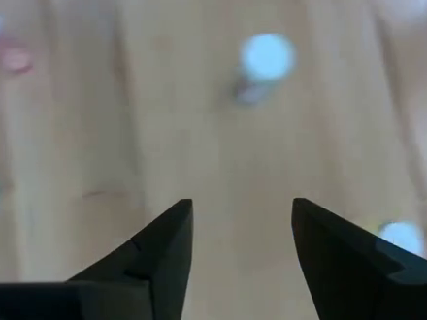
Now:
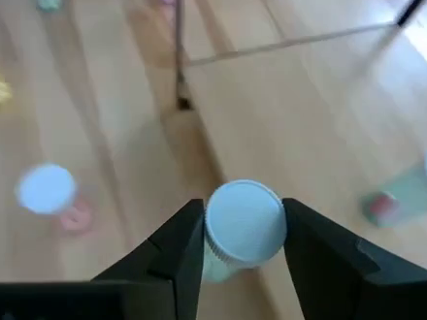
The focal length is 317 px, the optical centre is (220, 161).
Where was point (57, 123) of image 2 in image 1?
out of view
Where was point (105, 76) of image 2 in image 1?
out of view
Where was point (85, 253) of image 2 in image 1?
[23, 91]
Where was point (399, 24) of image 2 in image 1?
out of view
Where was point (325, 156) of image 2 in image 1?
[218, 40]
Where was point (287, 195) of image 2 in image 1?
[173, 66]
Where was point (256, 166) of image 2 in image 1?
[154, 38]
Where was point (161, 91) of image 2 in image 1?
out of view
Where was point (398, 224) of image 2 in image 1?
[259, 106]
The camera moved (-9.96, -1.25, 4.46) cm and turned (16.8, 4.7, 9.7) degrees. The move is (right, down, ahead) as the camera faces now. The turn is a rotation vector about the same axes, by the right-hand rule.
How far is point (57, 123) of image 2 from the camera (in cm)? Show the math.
Same point in image 1: out of view, so can't triangulate
Estimated depth ≈ 24.1 cm
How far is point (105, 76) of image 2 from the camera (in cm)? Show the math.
Same point in image 1: out of view, so can't triangulate
Estimated depth ≈ 26.5 cm
